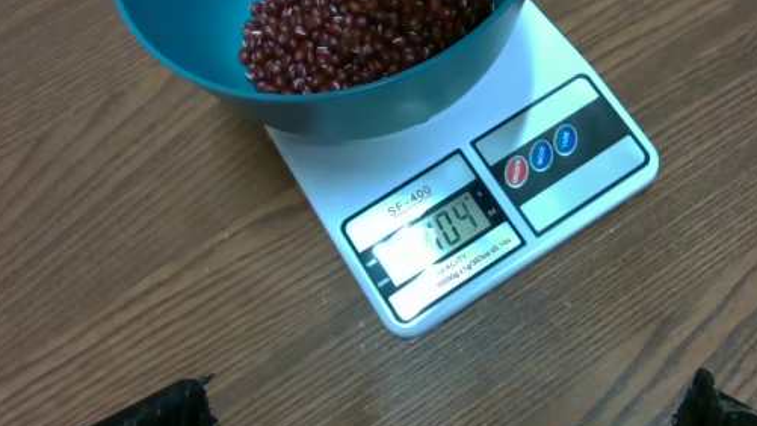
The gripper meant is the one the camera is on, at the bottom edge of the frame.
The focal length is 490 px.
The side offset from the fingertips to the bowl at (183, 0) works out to 11.5 centimetres left.
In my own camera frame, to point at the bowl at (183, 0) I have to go up.
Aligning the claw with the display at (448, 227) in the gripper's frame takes 0.1 centimetres left and 2.4 centimetres down.
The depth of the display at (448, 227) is 22.8 centimetres.
